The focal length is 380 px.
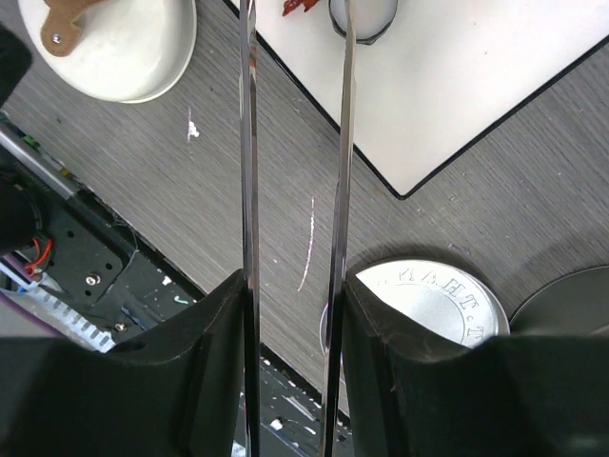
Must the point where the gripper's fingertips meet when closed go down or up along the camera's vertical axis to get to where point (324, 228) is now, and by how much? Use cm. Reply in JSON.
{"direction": "up", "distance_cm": 2.1}

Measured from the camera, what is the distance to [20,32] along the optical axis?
25.6 centimetres

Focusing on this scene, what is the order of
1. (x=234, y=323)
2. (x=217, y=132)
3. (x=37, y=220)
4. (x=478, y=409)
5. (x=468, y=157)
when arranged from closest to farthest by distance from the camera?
(x=478, y=409), (x=234, y=323), (x=468, y=157), (x=217, y=132), (x=37, y=220)

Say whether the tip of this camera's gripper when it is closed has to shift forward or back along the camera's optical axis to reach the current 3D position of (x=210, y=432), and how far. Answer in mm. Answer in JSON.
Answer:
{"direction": "back", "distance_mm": 70}

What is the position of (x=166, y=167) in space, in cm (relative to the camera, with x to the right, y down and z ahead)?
(-9.8, -4.9, 27.7)

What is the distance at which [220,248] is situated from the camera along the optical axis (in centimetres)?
29.6

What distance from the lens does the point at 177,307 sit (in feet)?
1.073

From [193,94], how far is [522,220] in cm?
23.5

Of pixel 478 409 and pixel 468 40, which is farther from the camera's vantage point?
pixel 468 40

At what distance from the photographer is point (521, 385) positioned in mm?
32

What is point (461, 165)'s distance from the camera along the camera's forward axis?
238 mm

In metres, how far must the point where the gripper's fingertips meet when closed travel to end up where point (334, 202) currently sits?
0.123

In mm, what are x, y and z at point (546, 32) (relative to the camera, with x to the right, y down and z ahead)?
(129, -104, 193)

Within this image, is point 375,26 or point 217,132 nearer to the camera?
point 375,26

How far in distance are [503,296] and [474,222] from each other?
6.3 cm

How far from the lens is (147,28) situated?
8.55 inches

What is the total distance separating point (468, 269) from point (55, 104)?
324 mm

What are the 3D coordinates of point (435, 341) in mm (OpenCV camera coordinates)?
(28, 23, 77)

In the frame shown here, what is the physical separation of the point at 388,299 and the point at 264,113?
0.533 feet

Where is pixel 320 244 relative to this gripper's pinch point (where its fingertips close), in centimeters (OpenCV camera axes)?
(1.8, -0.9, 12.9)

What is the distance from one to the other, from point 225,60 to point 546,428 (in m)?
0.254

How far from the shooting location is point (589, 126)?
0.711ft

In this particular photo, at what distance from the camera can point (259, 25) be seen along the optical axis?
0.701 feet

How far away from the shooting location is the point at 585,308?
0.736 feet

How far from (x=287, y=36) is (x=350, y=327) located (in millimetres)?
179

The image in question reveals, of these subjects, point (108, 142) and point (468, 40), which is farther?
point (108, 142)

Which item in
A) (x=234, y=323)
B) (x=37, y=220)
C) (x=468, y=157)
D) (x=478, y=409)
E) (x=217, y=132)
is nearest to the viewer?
(x=478, y=409)
